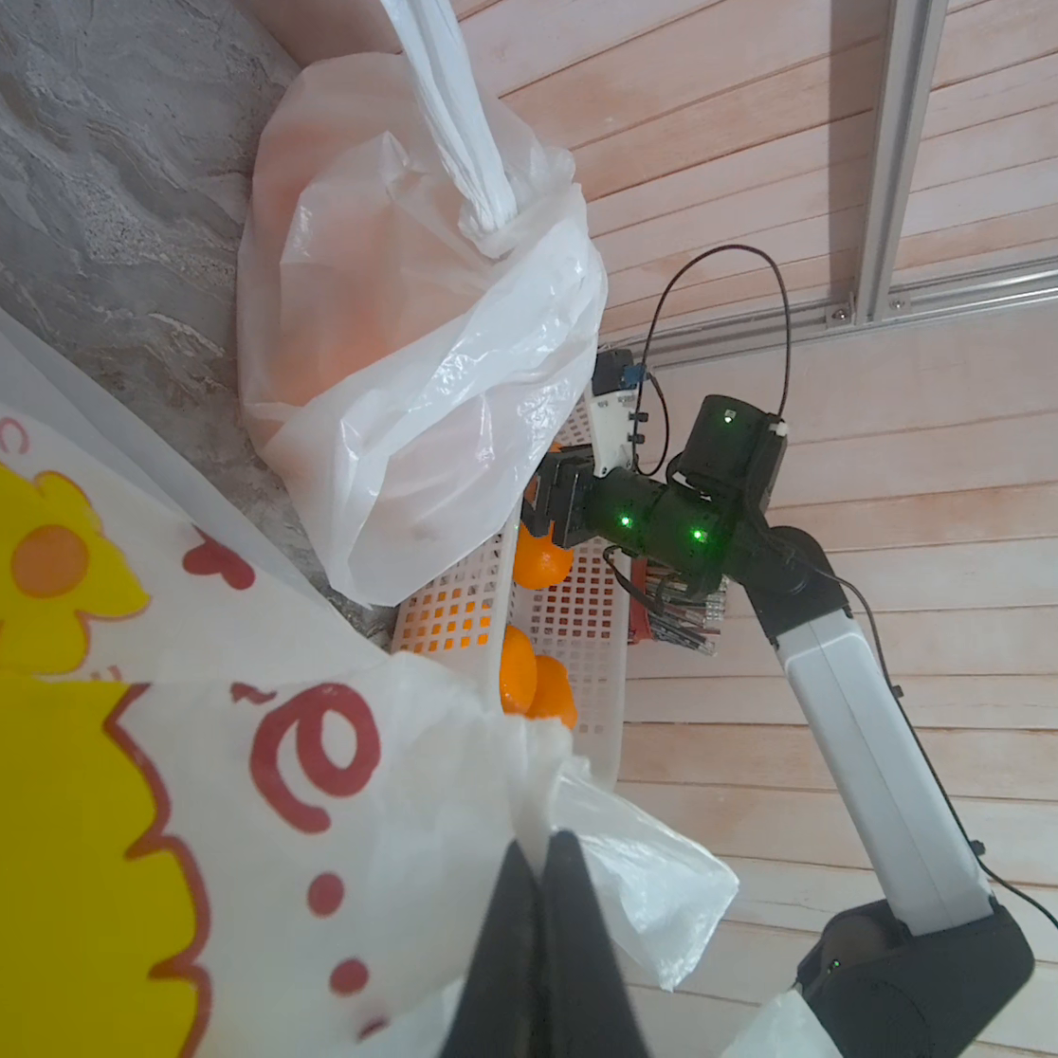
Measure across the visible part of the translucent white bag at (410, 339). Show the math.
Physical size ≈ 23.1 cm
Endpoints: (363, 601), (464, 44)
Size in pixels = √((464 - 363)² + (601 - 44)²) = 566 px
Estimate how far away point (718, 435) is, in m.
0.453
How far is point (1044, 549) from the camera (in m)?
0.665
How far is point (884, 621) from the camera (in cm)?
70.8
